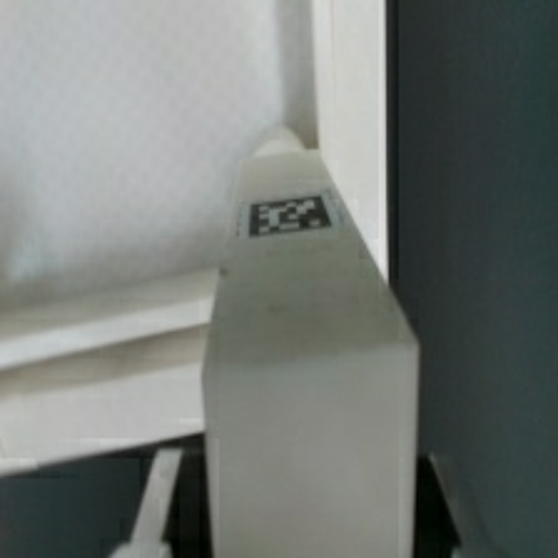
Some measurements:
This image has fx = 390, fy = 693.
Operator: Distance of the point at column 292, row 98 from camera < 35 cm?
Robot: yes
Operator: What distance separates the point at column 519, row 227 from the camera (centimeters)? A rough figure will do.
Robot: 20
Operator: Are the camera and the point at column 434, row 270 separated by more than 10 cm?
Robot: yes
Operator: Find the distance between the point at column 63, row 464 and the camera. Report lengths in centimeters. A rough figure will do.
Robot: 23
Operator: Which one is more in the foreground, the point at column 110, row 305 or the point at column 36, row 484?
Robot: point at column 110, row 305
